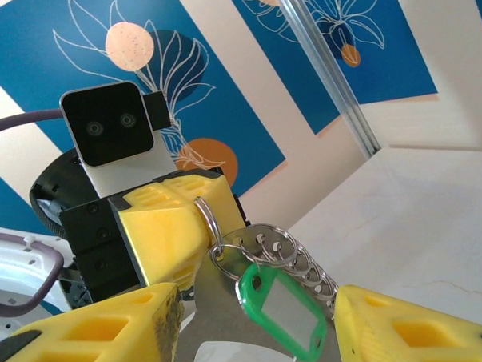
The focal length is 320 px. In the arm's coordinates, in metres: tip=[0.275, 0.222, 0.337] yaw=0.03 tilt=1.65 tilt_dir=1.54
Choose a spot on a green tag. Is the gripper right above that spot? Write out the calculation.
Green tag: at (274, 299)
Going straight down, the gripper lands at: (280, 324)
Error right in the picture ≈ 0.001 m
Error up in the picture ≈ 0.007 m
Picture right, in the arm's axes = (cos(yaw), sin(yaw)) = (cos(0.03), sin(0.03)) = (1.000, 0.030)
Picture up, in the arm's axes = (-sin(yaw), cos(yaw)) = (-0.030, 1.000)
Move = error right × picture right + error up × picture up = 0.001 × (1.000, 0.030) + 0.007 × (-0.030, 1.000) = (0.001, 0.007) m
Goal = tip + move = (0.275, 0.222) + (0.001, 0.007) = (0.276, 0.229) m
Distance to move = √(0.001² + 0.007²) = 0.007 m
Lined up (within 0.02 m)? 0.007 < 0.02, so yes
